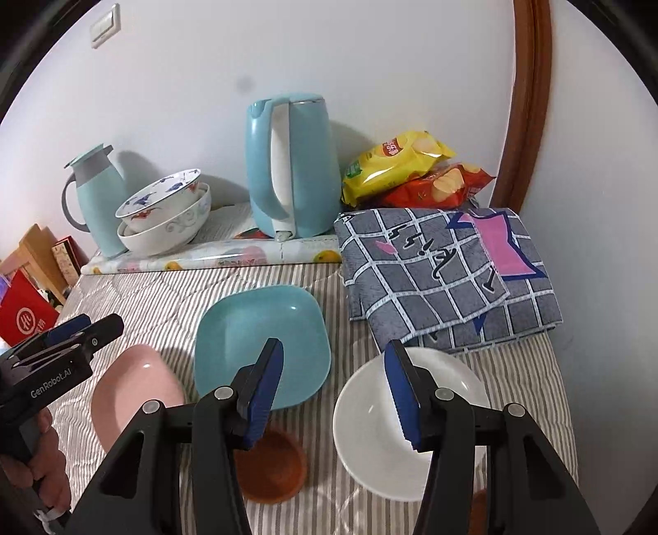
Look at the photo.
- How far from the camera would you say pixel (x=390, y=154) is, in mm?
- 348 mm.
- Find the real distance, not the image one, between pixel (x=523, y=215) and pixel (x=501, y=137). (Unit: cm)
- 17.0 cm.
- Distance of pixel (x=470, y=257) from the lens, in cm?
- 27.0 cm.
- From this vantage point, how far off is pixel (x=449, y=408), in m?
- 0.064 m.
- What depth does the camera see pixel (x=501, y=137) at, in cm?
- 36.9 cm.
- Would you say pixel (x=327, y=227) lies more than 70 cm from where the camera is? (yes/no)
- No.
